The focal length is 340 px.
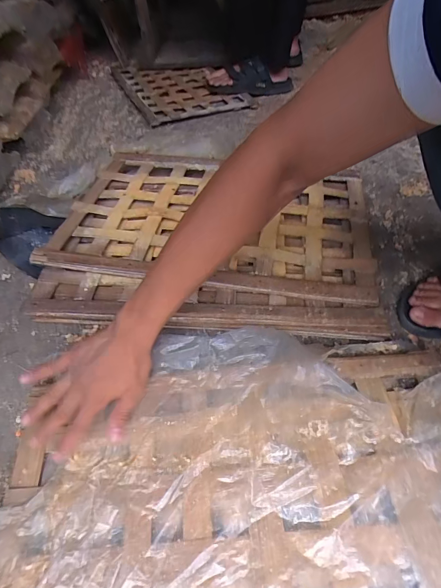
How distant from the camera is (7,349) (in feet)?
1.68

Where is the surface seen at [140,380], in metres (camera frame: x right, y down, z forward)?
(-0.093, 0.101, 0.398)

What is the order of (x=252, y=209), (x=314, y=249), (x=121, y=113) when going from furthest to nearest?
(x=121, y=113) → (x=314, y=249) → (x=252, y=209)

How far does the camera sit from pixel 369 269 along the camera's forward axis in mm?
533

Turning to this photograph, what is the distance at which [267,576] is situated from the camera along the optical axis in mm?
329

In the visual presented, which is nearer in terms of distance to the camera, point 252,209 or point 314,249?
point 252,209

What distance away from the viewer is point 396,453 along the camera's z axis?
38.3 centimetres

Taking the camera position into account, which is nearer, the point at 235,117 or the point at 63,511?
the point at 63,511

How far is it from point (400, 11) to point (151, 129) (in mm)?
811

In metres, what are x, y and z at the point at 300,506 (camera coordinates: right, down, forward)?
(0.084, 0.223, 0.359)

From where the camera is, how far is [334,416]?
0.41 meters

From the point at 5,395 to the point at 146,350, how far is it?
0.24m

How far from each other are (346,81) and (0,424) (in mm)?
541

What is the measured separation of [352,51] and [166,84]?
1.04 metres

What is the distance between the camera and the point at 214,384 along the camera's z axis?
1.432ft

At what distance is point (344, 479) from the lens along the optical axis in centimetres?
37.1

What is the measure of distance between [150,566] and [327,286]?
39.8 centimetres

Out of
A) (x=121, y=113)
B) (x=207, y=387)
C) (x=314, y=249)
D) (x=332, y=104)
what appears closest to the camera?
(x=332, y=104)

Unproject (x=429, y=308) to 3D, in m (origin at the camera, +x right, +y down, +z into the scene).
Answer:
(0.320, 0.022, 0.525)

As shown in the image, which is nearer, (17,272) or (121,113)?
(17,272)

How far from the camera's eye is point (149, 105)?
0.98 meters

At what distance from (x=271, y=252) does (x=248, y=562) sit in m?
0.40

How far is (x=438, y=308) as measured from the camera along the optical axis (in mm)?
519
